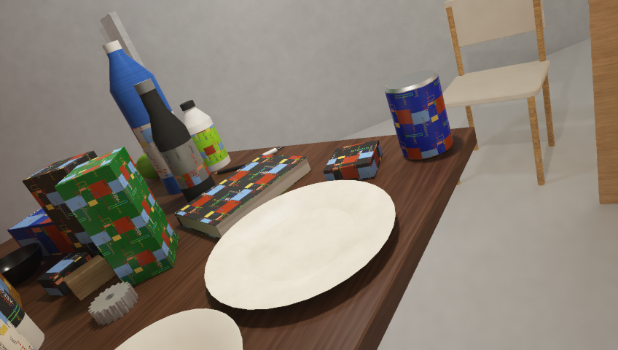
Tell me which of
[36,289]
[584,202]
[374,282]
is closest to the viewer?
[374,282]

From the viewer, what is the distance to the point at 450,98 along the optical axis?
5.975 ft

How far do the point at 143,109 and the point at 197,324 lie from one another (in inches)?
19.14

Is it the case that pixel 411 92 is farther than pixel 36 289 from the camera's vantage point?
No

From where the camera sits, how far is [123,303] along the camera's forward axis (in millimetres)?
464

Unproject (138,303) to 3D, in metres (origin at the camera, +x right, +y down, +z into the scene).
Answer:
(-0.214, 0.161, 0.476)

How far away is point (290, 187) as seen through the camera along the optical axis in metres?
0.622

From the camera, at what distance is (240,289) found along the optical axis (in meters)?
0.406

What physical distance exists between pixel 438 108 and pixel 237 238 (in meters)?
0.321

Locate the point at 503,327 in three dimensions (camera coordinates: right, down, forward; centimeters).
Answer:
(61.3, 48.0, 119.5)

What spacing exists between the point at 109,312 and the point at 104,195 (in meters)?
0.140

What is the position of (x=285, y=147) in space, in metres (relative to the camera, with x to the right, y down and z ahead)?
(-0.051, -0.059, 0.815)

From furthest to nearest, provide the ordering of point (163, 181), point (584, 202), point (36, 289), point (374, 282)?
1. point (584, 202)
2. point (163, 181)
3. point (36, 289)
4. point (374, 282)

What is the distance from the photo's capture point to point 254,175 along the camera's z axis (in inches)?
25.72

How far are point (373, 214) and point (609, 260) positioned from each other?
1.270 metres

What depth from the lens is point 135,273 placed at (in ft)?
1.689

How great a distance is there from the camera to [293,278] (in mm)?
404

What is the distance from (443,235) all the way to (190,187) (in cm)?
131.1

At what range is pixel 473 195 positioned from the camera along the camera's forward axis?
185.8cm

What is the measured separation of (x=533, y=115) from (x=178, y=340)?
1689mm

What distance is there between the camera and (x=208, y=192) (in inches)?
25.91

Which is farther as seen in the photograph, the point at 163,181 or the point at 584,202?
the point at 584,202

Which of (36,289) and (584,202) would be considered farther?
(584,202)
